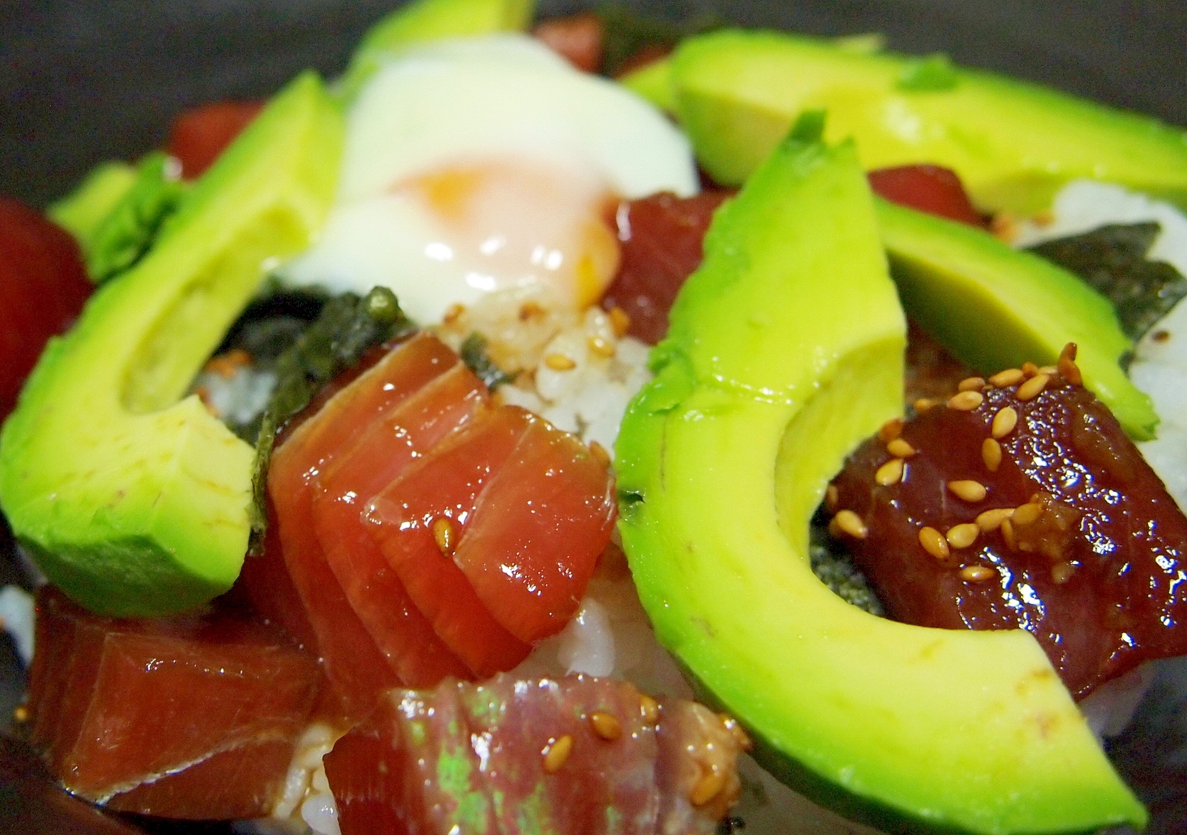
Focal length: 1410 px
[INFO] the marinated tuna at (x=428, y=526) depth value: 13.3 cm
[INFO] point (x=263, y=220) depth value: 16.6 cm
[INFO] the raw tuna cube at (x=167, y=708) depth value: 13.5 cm
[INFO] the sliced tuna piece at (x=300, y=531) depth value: 13.9 cm
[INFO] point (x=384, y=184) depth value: 17.8 cm
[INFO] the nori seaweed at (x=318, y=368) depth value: 15.8 cm
